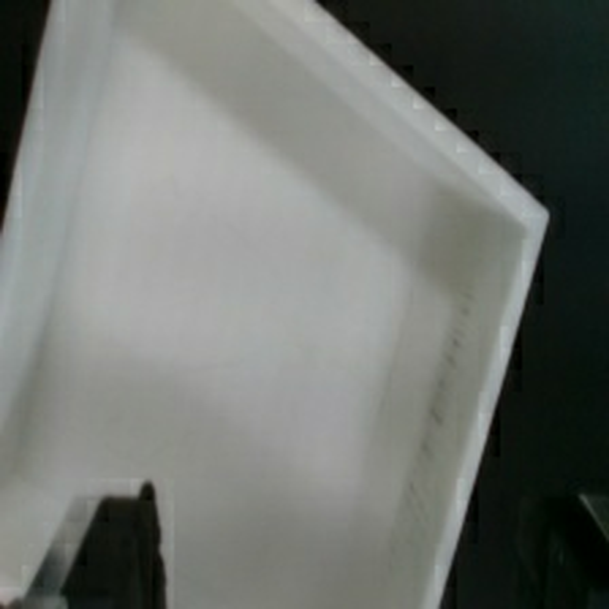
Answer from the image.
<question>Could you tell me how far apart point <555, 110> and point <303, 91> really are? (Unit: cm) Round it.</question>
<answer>about 11cm</answer>
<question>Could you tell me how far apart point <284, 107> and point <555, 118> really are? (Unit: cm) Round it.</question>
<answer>about 12cm</answer>
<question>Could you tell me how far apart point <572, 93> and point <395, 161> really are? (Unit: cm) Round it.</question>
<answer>about 8cm</answer>
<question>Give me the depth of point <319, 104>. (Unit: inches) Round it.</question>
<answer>about 7in</answer>
